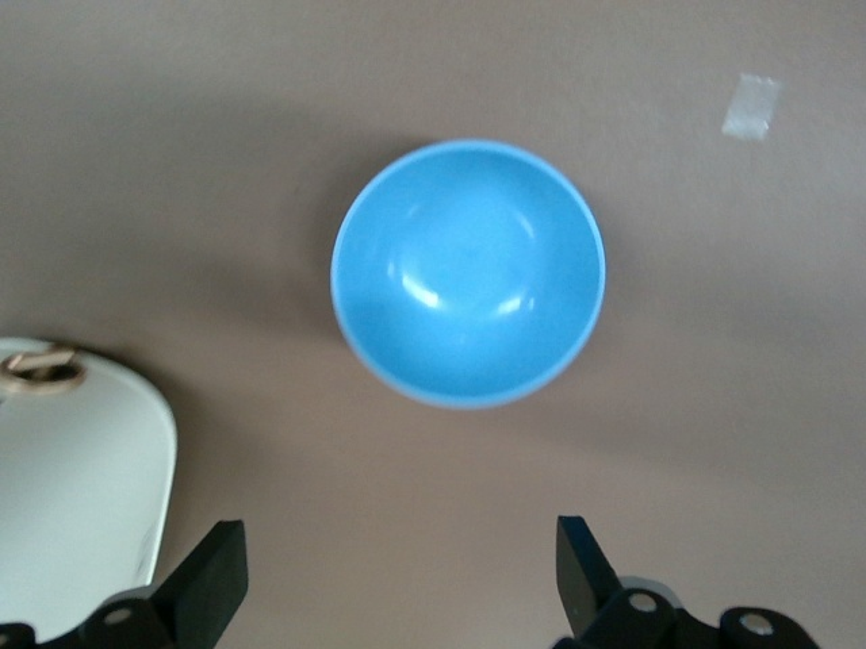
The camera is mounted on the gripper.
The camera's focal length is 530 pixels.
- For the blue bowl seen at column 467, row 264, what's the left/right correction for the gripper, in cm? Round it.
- Right 3 cm
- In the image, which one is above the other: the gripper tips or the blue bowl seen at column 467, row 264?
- The blue bowl seen at column 467, row 264
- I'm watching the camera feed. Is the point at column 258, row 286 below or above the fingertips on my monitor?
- Above
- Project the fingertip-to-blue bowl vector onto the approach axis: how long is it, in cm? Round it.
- 15 cm
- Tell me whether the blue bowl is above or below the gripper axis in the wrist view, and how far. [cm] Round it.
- Up 9 cm
